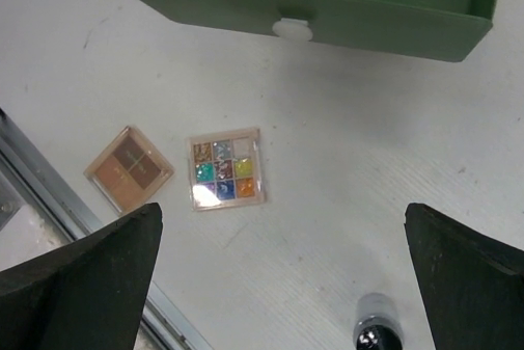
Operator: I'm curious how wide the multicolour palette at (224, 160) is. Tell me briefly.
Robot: 6.8 cm or so.
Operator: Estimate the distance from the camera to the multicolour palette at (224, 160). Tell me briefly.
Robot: 38.6 cm.
